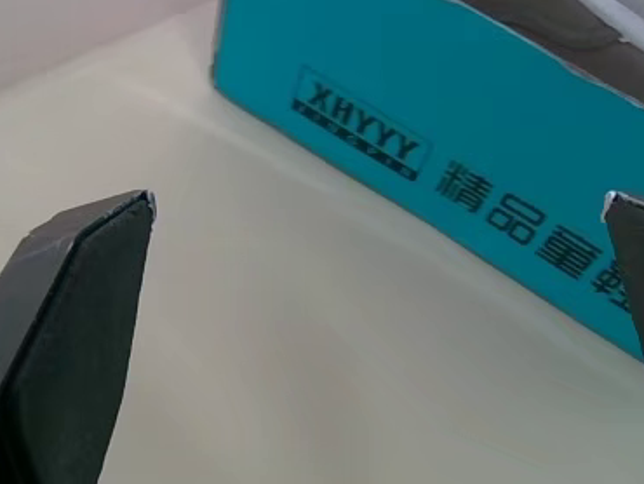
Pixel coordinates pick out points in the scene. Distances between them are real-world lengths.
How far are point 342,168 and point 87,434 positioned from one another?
201mm

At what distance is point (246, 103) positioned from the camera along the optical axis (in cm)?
27.2

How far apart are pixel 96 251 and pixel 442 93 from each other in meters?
0.162

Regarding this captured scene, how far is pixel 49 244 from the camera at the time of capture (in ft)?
0.249

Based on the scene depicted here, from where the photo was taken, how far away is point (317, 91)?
0.809 ft

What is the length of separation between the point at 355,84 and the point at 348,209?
0.053 meters

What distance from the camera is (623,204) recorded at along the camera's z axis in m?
0.097

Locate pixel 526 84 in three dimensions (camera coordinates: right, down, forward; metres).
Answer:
(0.061, -0.047, 0.201)

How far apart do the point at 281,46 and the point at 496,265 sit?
0.114 m

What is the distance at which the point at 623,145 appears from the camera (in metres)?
0.198

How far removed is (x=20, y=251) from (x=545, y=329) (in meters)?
0.218

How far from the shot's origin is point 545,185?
22.2cm

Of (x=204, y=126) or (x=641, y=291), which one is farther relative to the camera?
(x=204, y=126)

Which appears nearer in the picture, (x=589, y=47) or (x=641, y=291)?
(x=641, y=291)

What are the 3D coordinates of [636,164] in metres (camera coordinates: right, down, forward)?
(0.093, -0.023, 0.200)

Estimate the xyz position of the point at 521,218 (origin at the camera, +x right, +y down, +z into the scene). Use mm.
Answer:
(69, -8, 236)

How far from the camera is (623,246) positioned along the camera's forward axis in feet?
0.323

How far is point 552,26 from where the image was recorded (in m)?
0.280

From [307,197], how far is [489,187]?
0.234 ft

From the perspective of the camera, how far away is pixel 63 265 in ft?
0.237
